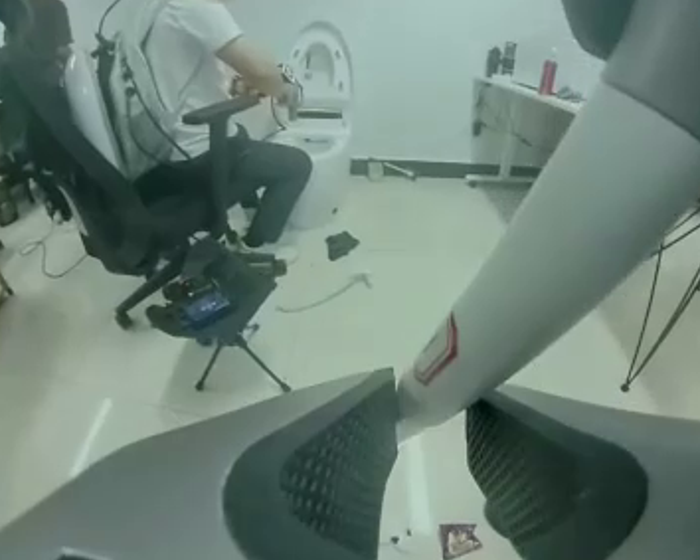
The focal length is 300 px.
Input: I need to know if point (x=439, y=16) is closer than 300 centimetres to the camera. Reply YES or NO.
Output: YES
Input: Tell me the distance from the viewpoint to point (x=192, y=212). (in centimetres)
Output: Roughly 86.2 centimetres
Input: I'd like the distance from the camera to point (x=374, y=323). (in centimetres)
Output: Roughly 109.2 centimetres
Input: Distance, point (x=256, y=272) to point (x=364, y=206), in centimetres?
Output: Roughly 106.2 centimetres
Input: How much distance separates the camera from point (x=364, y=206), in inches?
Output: Roughly 67.7 inches
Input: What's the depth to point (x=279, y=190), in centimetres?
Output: Roughly 111.0 centimetres
